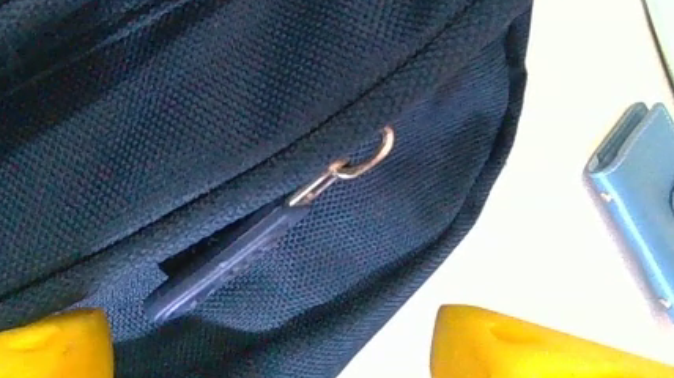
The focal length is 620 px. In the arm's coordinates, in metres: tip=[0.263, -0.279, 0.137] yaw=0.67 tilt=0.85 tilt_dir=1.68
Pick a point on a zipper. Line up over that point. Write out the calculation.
Zipper: pixel (235, 249)
Going straight down, the gripper lands at: (224, 324)
Gap right in the picture: about -0.004 m
Gap up in the picture: about 0.013 m
Picture right, in the arm's axes = (cos(yaw), sin(yaw)) = (cos(0.67), sin(0.67)) = (0.784, 0.621)
Picture up, in the arm's axes = (-sin(yaw), cos(yaw)) = (-0.621, 0.784)
Move = gap right * picture right + gap up * picture up = -0.004 * (0.784, 0.621) + 0.013 * (-0.621, 0.784) = (-0.011, 0.008) m
Goal = tip + move = (0.263, -0.279) + (-0.011, 0.008) = (0.252, -0.271) m
Length of the move = sqrt((-0.011)^2 + 0.008^2) = 0.014 m
Lined up to begin with (within 0.02 m)? 0.014 < 0.02, so yes
